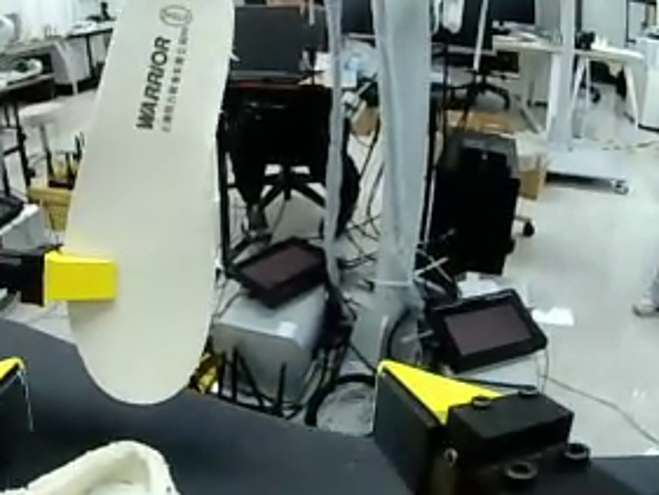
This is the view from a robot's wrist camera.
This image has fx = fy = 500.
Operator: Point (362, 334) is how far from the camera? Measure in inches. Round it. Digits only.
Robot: 51
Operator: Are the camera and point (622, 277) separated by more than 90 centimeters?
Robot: Yes.
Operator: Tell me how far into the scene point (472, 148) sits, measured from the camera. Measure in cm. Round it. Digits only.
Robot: 138
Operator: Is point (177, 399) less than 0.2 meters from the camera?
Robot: No.
